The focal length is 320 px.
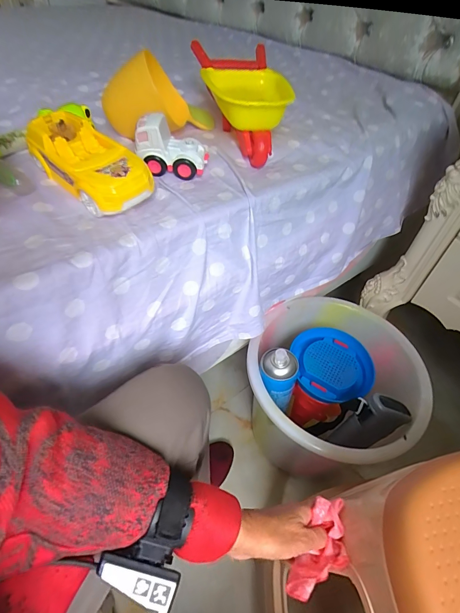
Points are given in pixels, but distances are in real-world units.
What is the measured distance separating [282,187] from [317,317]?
30.7 centimetres

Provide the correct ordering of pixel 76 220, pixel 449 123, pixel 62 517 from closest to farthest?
1. pixel 62 517
2. pixel 76 220
3. pixel 449 123

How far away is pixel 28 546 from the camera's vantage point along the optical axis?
25.3 centimetres

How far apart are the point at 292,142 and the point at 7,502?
56.3 centimetres

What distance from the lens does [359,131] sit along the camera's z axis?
565 mm

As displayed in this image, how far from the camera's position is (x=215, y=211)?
0.42 meters

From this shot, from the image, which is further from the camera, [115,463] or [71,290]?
[71,290]

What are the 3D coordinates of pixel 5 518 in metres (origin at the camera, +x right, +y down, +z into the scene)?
(-0.149, 0.141, 0.215)

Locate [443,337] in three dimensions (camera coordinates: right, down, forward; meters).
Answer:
(0.603, 0.087, 0.913)

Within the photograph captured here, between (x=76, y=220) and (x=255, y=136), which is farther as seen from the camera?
(x=255, y=136)

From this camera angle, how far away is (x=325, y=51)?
2.555ft

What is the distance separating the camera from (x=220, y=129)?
0.55 metres

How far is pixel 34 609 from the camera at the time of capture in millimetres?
256

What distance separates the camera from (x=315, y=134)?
1.775 ft

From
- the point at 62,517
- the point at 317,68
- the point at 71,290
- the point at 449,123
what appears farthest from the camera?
the point at 317,68

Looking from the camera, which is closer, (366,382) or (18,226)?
(18,226)

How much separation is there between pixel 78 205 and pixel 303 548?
445 mm

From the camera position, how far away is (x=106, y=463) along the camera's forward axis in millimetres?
263

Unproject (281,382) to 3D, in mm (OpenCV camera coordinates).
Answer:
(84, 125, 531)

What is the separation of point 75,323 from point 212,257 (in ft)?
0.63

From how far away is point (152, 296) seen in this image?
0.40 metres

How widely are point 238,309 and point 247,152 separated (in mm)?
238

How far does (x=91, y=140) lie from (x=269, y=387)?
438mm
